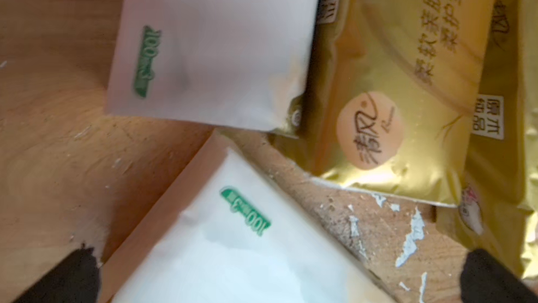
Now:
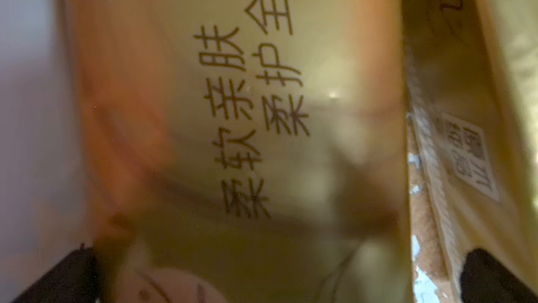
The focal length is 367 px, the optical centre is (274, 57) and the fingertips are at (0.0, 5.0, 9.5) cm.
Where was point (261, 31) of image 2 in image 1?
out of view
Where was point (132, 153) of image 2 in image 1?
[379, 31]
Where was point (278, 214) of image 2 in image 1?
[434, 85]
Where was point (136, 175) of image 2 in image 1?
[379, 41]
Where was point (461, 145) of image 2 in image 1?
[482, 110]
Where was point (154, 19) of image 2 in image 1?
out of view
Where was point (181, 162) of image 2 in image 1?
[402, 42]
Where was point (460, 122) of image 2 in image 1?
[486, 96]
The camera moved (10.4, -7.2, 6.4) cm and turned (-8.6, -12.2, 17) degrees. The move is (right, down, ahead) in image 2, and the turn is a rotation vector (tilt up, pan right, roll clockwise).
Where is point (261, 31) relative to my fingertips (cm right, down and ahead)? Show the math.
Match in image 1: out of view, so can't triangulate
Depth by eye ≈ 8.2 cm
Right of the camera = (x − centre x) × depth ÷ focal length = (261 − 274) × 8.2 ÷ 367 = -0.3 cm
Down from the camera = (y − centre y) × depth ÷ focal length = (31 − 57) × 8.2 ÷ 367 = -0.6 cm
From the fingertips = (right, down, depth) − fingertips = (-0.3, -0.6, 8.2) − (0.0, 5.0, 9.5) = (-0.3, -5.6, -1.3) cm
Between the fingers? no
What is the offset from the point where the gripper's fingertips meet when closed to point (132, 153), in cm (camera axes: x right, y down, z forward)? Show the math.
Match in image 1: (379, 31)
Lens distortion: small
With the camera's turn undone = (379, 31) rotated by (8.6, 12.2, -17) degrees = (451, -76)
Parallax in x = 451 − 132 = 319 px
Pixels from centre = 451 − 274 = 177 px
Depth = (focal length × move right − pixels from centre × move ahead) ÷ parallax = (367 × 10.4 − 177 × 6.4) ÷ 319 = (3816.8 − 1132.8) ÷ 319 = 2684 ÷ 319 = 8.4 cm
Right of the camera = (x − centre x) × depth ÷ focal length = (132 − 274) × 8.4 ÷ 367 = -3.3 cm
Down from the camera = (y − centre y) × depth ÷ focal length = (153 − 57) × 8.4 ÷ 367 = 2.2 cm
From the fingertips = (right, down, depth) − fingertips = (-3.3, 2.2, 8.4) − (0.0, 5.0, 9.5) = (-3.3, -2.8, -1.1) cm
Between the fingers? no
